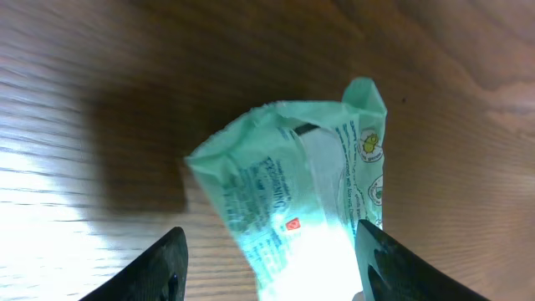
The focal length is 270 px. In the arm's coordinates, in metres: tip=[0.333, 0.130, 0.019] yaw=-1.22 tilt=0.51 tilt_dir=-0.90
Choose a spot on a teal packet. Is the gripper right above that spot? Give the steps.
Teal packet: pixel (266, 161)
Where the gripper would land: (261, 245)
Offset right in the picture: about 0.002 m
Offset up in the picture: about 0.031 m
Picture right, in the arm's axes = (cos(yaw), sin(yaw)) = (cos(-1.22), sin(-1.22)) = (0.344, -0.939)
Picture up, in the arm's axes = (-sin(yaw), cos(yaw)) = (0.939, 0.344)
Move = offset right * picture right + offset up * picture up = 0.002 * (0.344, -0.939) + 0.031 * (0.939, 0.344) = (0.030, 0.009) m
Target = tip + move = (0.333, 0.130) + (0.030, 0.009) = (0.363, 0.139) m
Distance to move = sqrt(0.030^2 + 0.009^2) = 0.031 m
Lined up (within 0.02 m)? 0.031 >= 0.02, so no
